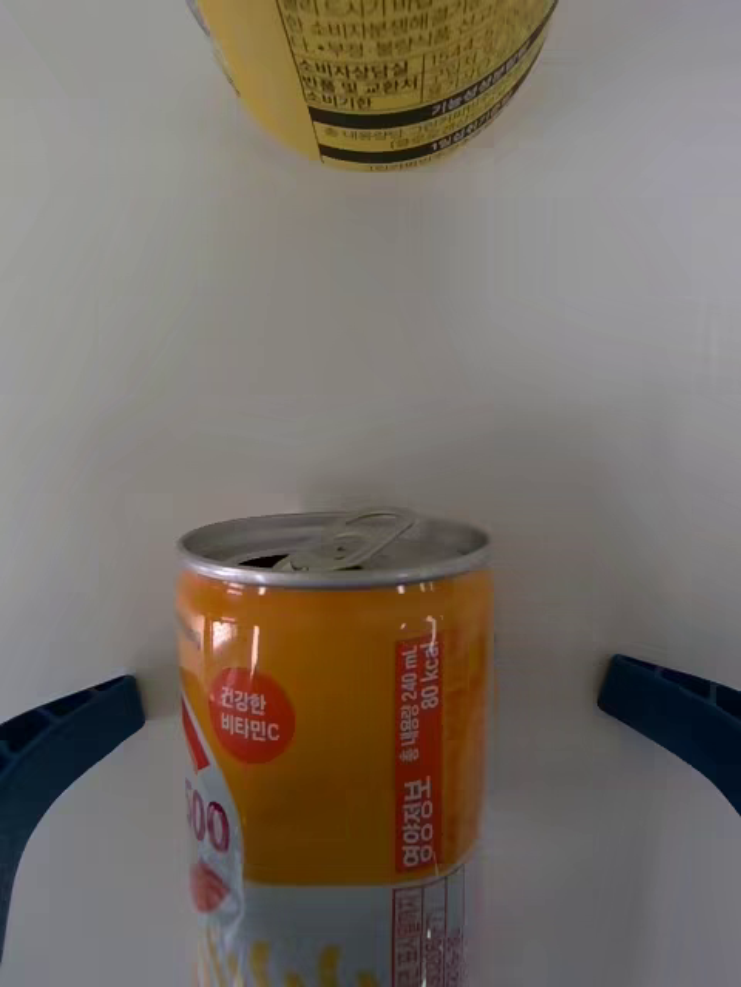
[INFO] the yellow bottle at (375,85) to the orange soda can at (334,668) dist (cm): 8
